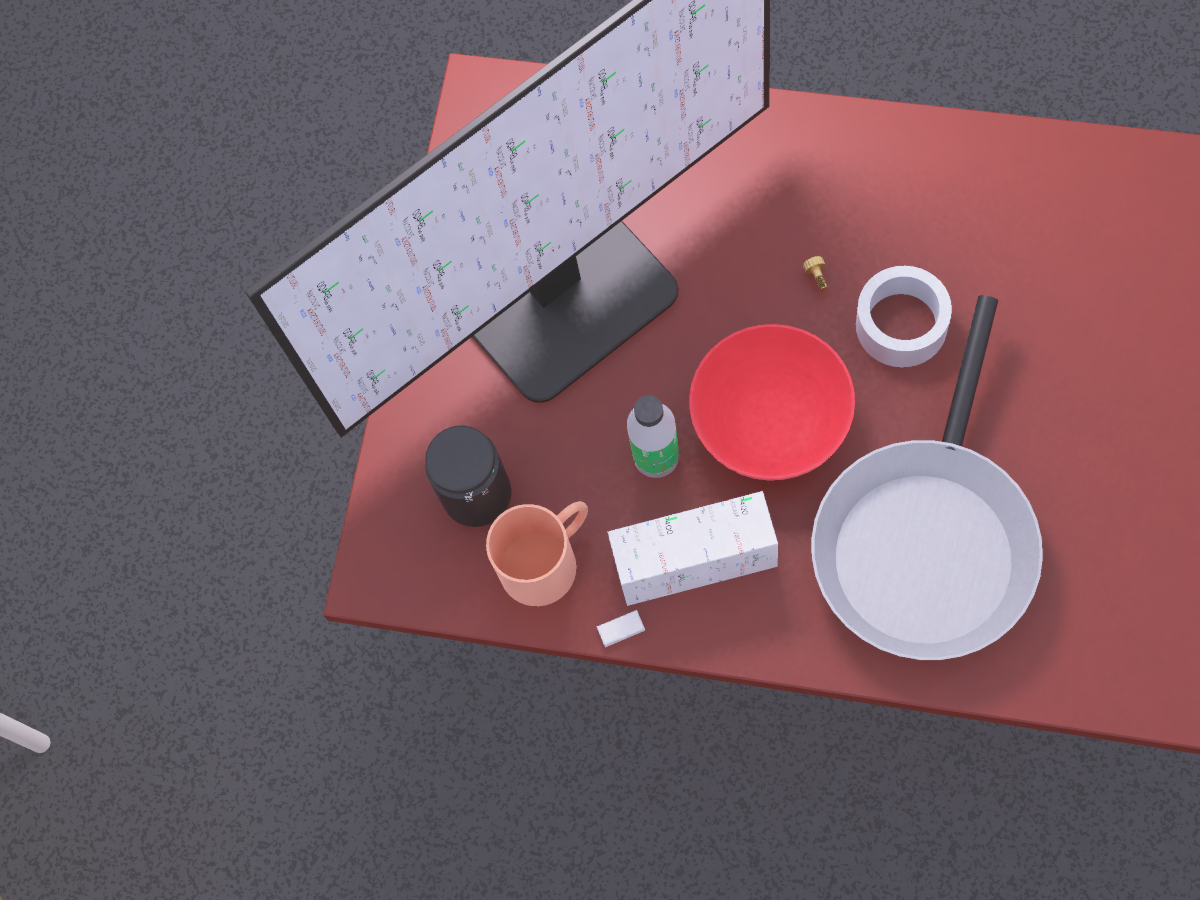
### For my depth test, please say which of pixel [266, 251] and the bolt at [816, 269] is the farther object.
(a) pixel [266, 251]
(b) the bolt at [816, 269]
a

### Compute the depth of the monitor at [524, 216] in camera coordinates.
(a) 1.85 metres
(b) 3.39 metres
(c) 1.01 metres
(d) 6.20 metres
a

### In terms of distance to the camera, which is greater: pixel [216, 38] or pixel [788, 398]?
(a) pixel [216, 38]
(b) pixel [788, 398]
a

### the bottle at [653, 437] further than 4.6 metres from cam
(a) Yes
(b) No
b

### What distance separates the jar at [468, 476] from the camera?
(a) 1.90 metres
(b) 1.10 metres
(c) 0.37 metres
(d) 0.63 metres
a

